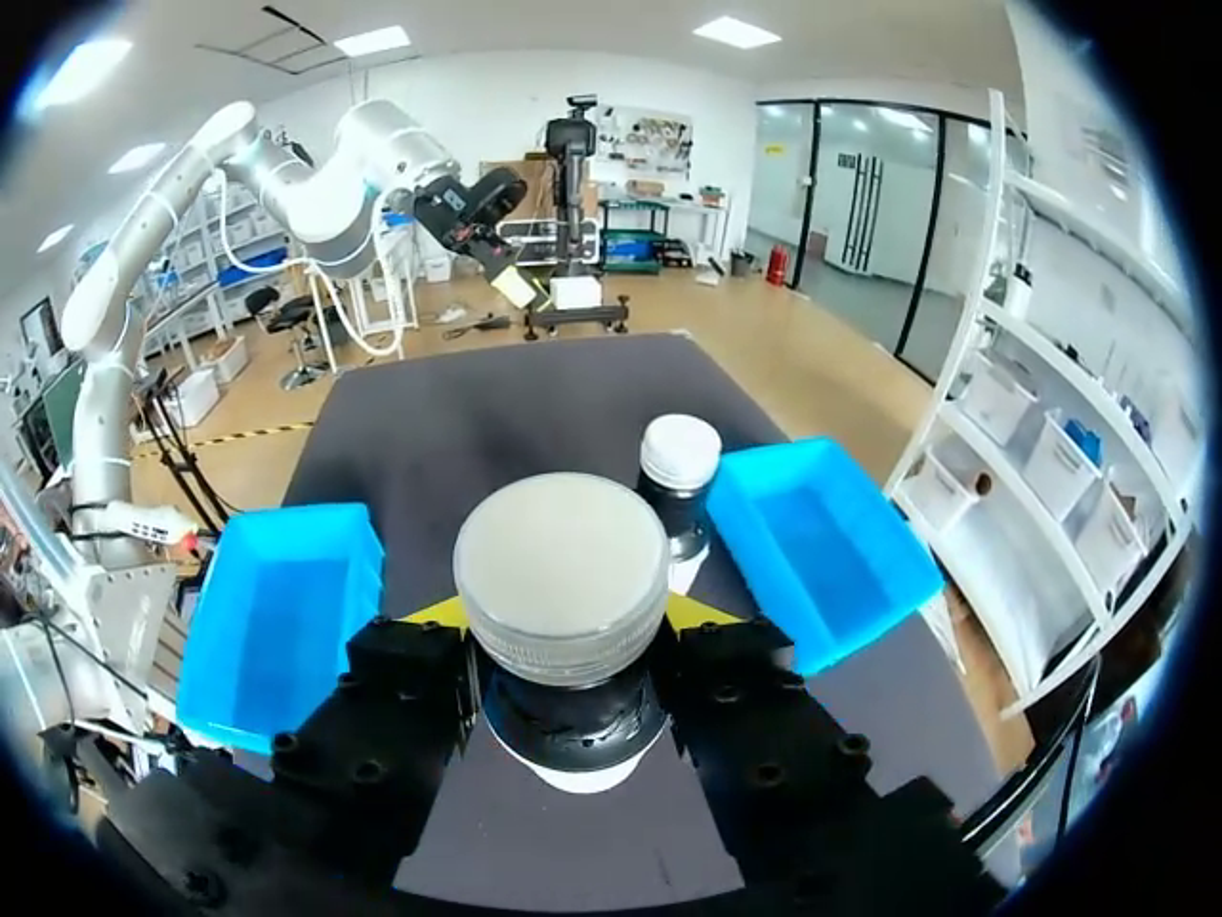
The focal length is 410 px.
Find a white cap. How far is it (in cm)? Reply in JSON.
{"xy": [680, 447], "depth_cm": 19.7}
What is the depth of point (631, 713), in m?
0.09
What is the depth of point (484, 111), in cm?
293.1
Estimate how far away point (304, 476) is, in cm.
43.5
